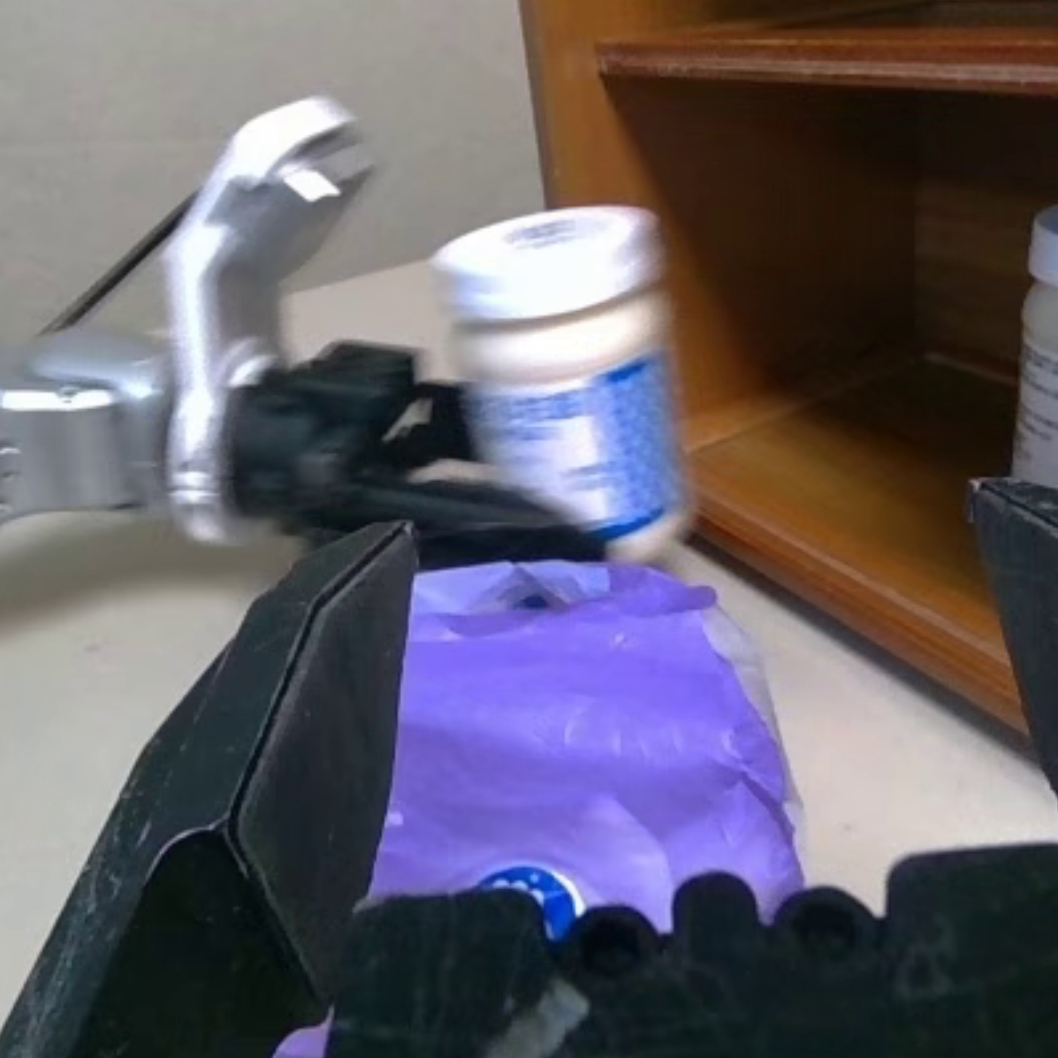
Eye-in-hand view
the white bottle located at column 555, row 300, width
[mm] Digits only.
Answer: 54
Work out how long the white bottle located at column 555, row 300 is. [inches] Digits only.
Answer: 3.3
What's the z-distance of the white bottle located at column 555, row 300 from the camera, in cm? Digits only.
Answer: 25.7
